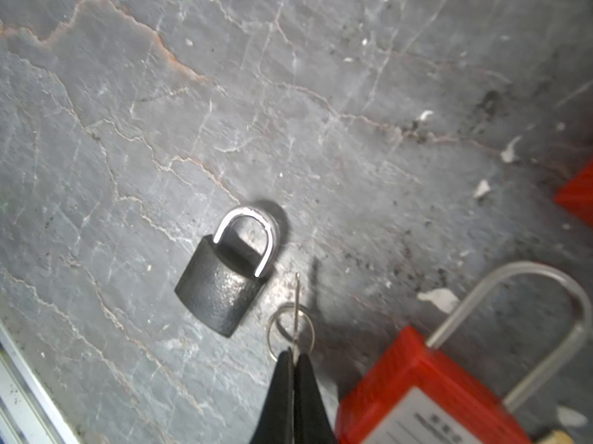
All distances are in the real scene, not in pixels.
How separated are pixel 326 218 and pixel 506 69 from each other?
0.07 meters

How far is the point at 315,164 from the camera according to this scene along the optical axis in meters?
0.10

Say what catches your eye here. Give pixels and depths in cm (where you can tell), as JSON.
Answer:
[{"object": "thin silver key", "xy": [296, 303], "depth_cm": 10.4}, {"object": "key ring", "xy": [275, 326]}, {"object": "small black padlock", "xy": [223, 285], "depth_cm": 10.0}]

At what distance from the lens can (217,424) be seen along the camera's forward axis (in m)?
0.12

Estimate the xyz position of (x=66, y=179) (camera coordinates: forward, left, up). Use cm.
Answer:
(13.5, 12.6, 2.2)

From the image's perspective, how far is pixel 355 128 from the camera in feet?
0.31

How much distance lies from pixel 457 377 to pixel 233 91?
0.13 m

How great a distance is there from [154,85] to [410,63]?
0.11 metres

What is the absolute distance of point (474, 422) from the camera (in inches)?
2.89

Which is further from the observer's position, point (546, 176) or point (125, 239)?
point (125, 239)

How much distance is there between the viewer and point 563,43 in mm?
77

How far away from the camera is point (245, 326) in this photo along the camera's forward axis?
0.371 ft

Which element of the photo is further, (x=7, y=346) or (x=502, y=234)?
(x=7, y=346)

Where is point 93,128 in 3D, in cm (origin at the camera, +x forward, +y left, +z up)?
(12.8, 10.4, 4.5)

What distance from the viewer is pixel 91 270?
0.14 m

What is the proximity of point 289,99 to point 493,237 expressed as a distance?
0.09 m

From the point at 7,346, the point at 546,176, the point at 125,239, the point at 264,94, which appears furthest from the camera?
the point at 7,346

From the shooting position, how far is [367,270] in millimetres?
97
